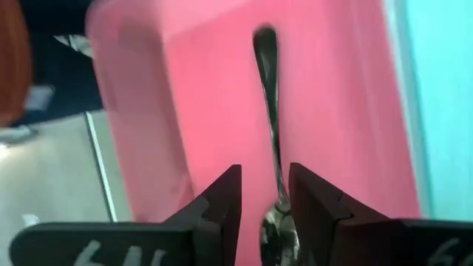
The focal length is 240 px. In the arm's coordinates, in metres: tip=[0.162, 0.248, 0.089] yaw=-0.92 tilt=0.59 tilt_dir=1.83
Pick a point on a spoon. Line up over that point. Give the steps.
Spoon: at (274, 134)
Spot straight below the gripper: (311, 146)
Gap right in the image ≈ -0.027 m
Gap up in the image ≈ 0.008 m
Image right, in the arm's axes = (cos(yaw), sin(yaw)) = (cos(-0.92), sin(-0.92)) = (0.606, -0.796)
Image up, in the arm's axes = (-sin(yaw), cos(yaw)) = (0.796, 0.606)
Move = gap right · image right + gap up · image up = -0.027 · (0.606, -0.796) + 0.008 · (0.796, 0.606) = (-0.010, 0.026) m
New position = tip + move = (0.162, 0.248) + (-0.010, 0.026) = (0.152, 0.274) m
Distance to move = √((-0.010)² + 0.026²) = 0.028 m
Lined up before moving (within 0.02 m)? 0.028 ≥ 0.02, so no
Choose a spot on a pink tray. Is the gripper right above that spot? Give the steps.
Pink tray: at (340, 111)
Spot straight below the gripper: (311, 146)
Gap right in the image ≈ 0.018 m
Gap up in the image ≈ 0.027 m
Image right, in the arm's axes = (cos(yaw), sin(yaw)) = (cos(-0.92), sin(-0.92)) = (0.606, -0.796)
Image up, in the arm's axes = (-sin(yaw), cos(yaw)) = (0.796, 0.606)
Move = gap right · image right + gap up · image up = 0.018 · (0.606, -0.796) + 0.027 · (0.796, 0.606) = (0.032, 0.002) m
New position = tip + move = (0.162, 0.248) + (0.032, 0.002) = (0.194, 0.250) m
Distance to move = √(0.032² + 0.002²) = 0.032 m
Lined up (within 0.02 m)? 0.032 ≥ 0.02, so no
